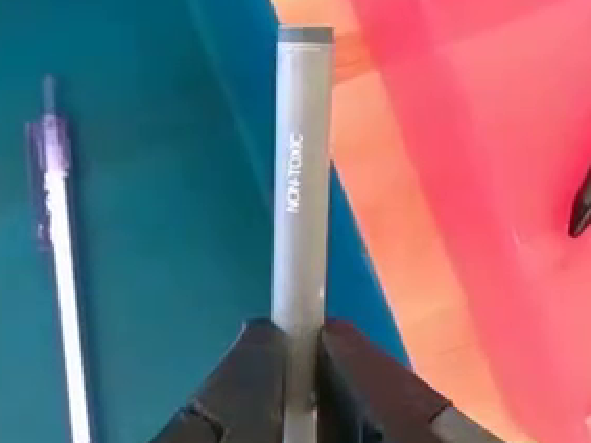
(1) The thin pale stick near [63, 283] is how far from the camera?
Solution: 22.2 centimeters, roughly.
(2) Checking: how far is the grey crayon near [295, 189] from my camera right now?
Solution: About 9.3 centimeters from the camera.
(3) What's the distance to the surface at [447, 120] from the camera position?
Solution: The surface at [447, 120] sits about 24.7 centimeters away.
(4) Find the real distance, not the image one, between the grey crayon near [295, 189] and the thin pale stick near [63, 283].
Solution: approx 15.3 centimeters
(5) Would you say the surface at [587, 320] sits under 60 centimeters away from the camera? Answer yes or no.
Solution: Yes
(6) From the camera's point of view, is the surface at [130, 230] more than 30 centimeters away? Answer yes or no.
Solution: No
